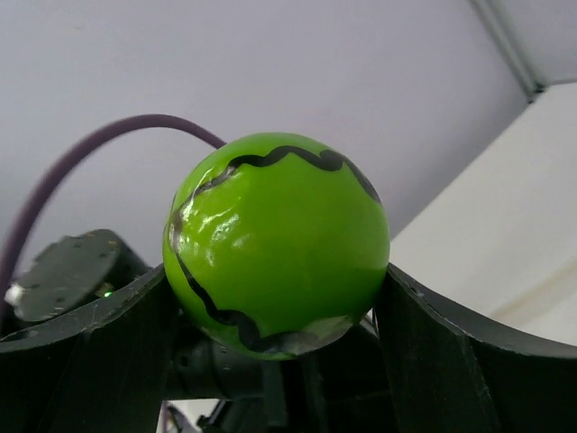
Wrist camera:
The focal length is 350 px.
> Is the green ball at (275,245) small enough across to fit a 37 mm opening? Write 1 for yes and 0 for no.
0
